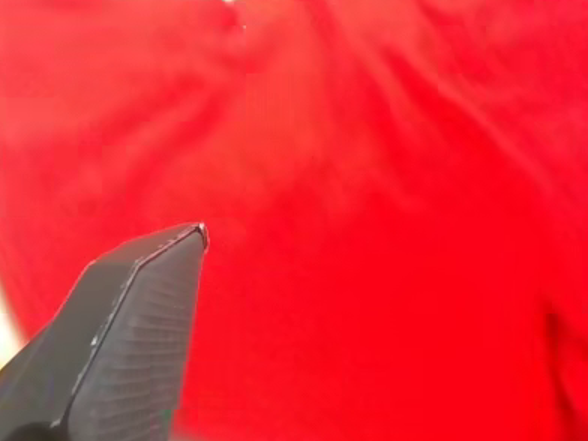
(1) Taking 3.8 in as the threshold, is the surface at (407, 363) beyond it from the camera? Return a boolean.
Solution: true
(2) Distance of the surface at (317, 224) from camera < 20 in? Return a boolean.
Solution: true
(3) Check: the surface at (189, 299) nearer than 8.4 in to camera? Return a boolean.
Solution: true
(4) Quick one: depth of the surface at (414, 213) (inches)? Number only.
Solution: 9.7
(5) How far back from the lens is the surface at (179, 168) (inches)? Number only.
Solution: 9.7
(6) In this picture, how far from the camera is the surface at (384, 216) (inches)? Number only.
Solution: 9.6
